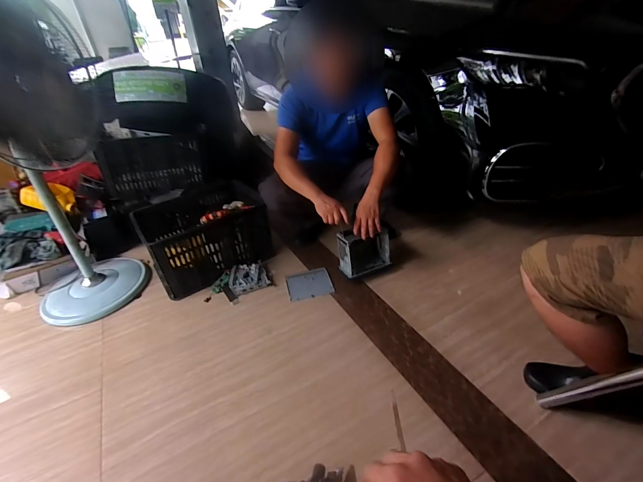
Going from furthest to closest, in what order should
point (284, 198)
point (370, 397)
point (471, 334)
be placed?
point (284, 198) > point (471, 334) > point (370, 397)

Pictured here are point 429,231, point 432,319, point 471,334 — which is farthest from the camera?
point 429,231

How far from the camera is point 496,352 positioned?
40.33 inches

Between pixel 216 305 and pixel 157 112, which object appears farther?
pixel 157 112

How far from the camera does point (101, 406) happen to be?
1.004 meters

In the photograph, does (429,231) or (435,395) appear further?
(429,231)

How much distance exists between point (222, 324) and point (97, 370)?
0.431m

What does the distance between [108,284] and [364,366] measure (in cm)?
122.8

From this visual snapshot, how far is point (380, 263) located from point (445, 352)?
0.443m

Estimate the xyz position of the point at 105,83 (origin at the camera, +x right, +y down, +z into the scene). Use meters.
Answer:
(-1.137, -0.828, 1.713)

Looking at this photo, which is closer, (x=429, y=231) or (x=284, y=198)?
(x=284, y=198)

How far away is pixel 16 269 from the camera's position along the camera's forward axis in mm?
1558

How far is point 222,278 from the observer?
142.9cm

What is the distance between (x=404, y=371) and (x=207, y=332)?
0.723m

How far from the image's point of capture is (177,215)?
69.18 inches

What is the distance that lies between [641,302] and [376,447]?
0.624m

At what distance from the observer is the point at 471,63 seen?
1320 millimetres

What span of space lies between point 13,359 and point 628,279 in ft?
6.131

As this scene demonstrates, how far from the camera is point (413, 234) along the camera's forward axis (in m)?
1.688

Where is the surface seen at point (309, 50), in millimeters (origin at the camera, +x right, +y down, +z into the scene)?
(-47, -748, 1278)

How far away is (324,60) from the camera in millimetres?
1302

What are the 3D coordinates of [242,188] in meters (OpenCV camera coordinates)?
(-0.379, -0.253, 1.568)

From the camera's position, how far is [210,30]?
2.119m
